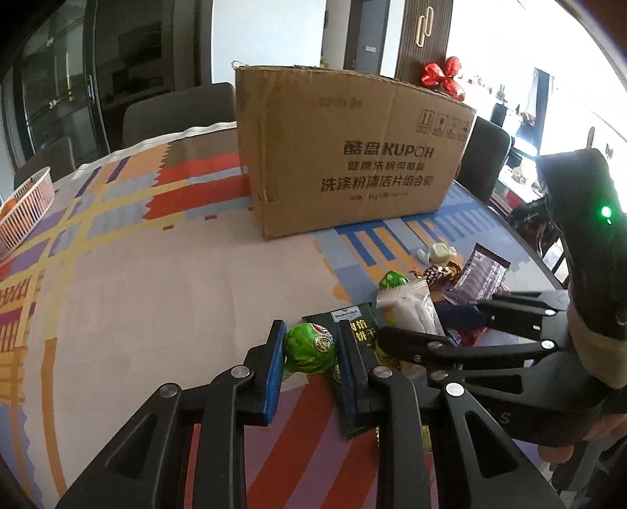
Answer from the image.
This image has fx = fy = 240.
Find the depth of the spot at pixel (426, 78).
~1720 mm

Is the spot at pixel (236, 444) in excess of 30 mm from the lens?
yep

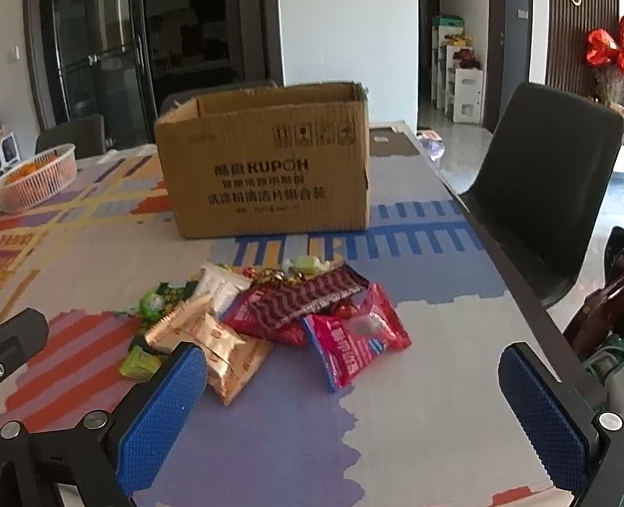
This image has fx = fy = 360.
Find the depth of the spot at pixel (544, 57).
~1829 mm

Is the spot at pixel (495, 99) in excess of 6000 mm from the lens?
nope

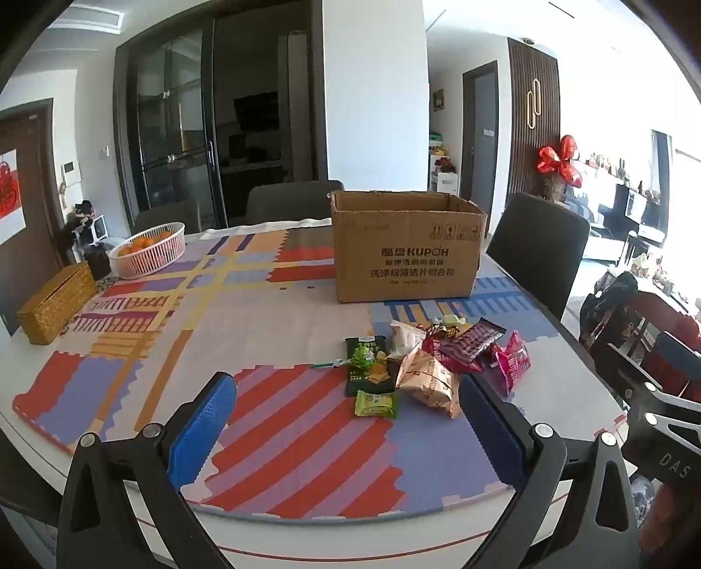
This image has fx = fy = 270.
Find the depth of the spot at pixel (211, 326).
~392 mm

Is the spot at pixel (415, 176) in excess of 1000 mm from the lens?
yep

